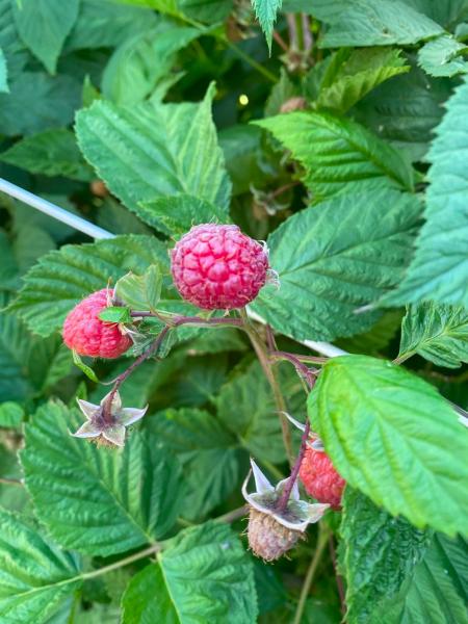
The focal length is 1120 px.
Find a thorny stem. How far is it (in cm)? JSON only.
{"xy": [271, 381], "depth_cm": 25.8}
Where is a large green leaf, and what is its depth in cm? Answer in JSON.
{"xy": [338, 263], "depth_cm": 27.3}
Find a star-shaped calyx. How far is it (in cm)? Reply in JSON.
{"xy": [277, 516], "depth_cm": 23.2}
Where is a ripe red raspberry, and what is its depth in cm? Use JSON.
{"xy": [218, 267], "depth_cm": 22.4}
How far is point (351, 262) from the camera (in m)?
0.272
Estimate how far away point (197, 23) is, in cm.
35.0
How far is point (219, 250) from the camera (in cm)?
22.6
